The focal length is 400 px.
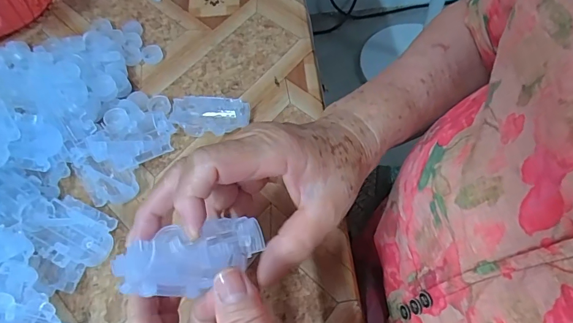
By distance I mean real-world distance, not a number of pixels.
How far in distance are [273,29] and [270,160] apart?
0.26 meters

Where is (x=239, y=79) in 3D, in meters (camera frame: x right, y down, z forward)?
(-0.046, -0.080, 0.395)

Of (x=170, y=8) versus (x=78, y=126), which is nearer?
(x=78, y=126)

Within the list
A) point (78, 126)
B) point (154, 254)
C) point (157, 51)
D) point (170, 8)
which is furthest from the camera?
point (170, 8)

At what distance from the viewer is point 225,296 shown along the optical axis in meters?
0.18

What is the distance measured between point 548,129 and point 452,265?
10.2 centimetres

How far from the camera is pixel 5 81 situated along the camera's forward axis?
15.38 inches

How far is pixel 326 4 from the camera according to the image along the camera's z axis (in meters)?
1.65

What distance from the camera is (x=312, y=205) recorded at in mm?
234

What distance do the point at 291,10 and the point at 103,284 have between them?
1.103 ft

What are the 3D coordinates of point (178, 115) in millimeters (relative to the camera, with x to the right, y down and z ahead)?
(-98, -42, 363)

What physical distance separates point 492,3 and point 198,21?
0.978 feet

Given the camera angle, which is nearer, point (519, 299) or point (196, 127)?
point (519, 299)

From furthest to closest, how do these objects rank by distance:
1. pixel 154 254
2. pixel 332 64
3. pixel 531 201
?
pixel 332 64 > pixel 531 201 > pixel 154 254

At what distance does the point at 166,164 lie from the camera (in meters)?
0.35

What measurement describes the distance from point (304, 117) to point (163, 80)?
0.15 metres

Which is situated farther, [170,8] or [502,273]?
[170,8]

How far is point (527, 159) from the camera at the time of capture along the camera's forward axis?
0.22m

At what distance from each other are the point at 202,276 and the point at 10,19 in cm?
40.2

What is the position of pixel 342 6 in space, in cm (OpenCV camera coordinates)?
(22.5, -62.5, 161.8)

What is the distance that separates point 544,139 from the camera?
203 mm

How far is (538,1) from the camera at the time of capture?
212 millimetres

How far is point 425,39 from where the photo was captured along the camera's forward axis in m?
0.35
